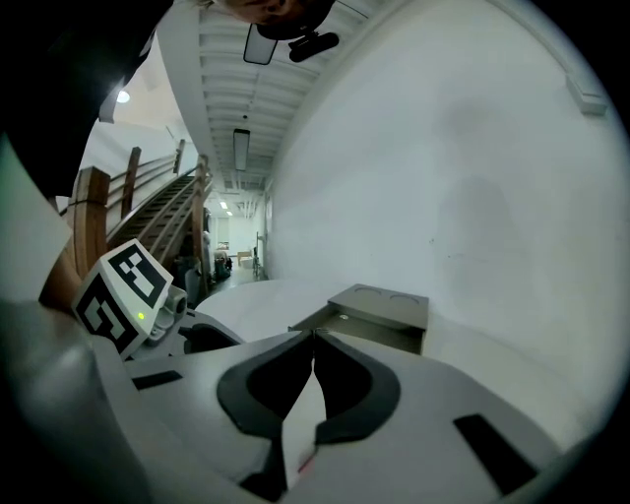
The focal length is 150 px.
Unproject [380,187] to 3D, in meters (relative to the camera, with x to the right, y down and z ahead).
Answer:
(0.249, -0.245, 0.518)

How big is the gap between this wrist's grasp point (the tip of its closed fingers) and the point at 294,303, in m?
0.40

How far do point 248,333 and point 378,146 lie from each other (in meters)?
0.77

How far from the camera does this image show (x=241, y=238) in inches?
149.34

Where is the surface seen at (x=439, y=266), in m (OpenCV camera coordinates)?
(0.341, 0.042, 0.337)

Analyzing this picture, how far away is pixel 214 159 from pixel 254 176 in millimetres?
1109

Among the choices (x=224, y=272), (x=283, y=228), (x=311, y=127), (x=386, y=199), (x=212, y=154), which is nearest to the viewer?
(x=386, y=199)

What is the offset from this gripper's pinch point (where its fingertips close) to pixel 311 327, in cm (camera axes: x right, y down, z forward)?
(-0.2, 11.7, 20.2)

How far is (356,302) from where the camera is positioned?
1.169 feet

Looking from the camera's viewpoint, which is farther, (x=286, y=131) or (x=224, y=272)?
(x=224, y=272)

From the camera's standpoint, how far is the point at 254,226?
153.05 inches

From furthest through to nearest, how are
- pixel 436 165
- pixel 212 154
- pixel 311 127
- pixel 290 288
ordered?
pixel 212 154 → pixel 311 127 → pixel 290 288 → pixel 436 165

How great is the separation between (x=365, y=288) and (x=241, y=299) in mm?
424

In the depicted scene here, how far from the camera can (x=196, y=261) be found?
5.120 feet

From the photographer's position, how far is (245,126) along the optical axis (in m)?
1.75

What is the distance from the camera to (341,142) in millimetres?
733

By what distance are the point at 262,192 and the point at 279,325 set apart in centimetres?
402.8

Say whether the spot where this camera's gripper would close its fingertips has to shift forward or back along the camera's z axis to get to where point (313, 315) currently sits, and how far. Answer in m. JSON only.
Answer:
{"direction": "forward", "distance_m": 0.213}

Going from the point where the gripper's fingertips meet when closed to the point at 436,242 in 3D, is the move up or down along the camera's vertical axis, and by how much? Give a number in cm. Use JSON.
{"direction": "up", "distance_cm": 7.7}

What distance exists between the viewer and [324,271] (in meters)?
0.92

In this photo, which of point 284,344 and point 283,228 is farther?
point 283,228

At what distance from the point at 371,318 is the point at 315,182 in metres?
0.99

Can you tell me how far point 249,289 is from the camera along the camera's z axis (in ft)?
1.89

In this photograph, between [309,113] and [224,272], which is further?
[224,272]

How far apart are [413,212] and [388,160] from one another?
22.8 centimetres

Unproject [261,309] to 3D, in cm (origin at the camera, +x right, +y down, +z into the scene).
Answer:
(-16.7, 18.0, 42.3)

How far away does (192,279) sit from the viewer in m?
1.46
